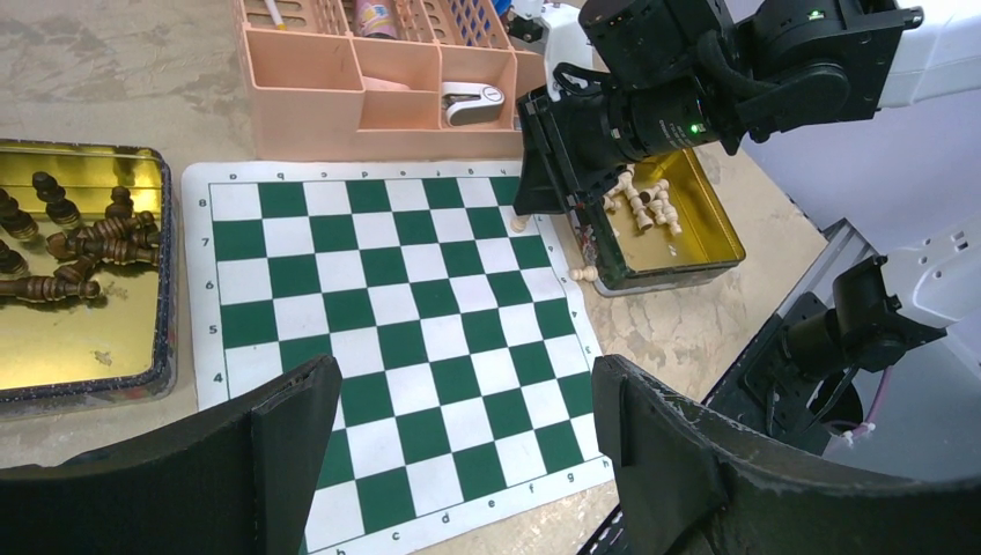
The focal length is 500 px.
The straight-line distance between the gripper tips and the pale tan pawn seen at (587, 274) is 37.0 centimetres.
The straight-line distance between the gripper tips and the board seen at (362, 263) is 30.2 centimetres.
